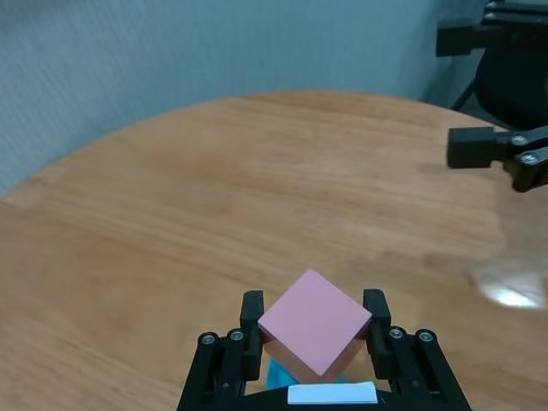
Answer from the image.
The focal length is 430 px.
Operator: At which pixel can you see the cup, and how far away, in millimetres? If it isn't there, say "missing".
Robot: missing
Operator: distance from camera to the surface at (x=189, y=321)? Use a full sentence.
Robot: The range from the camera to the surface at (x=189, y=321) is 288 mm.
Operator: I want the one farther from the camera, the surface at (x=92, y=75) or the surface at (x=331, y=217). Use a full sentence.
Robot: For the surface at (x=92, y=75) versus the surface at (x=331, y=217), the deeper object is the surface at (x=92, y=75).
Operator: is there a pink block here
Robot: yes
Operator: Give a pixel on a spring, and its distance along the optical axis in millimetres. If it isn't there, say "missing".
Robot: missing
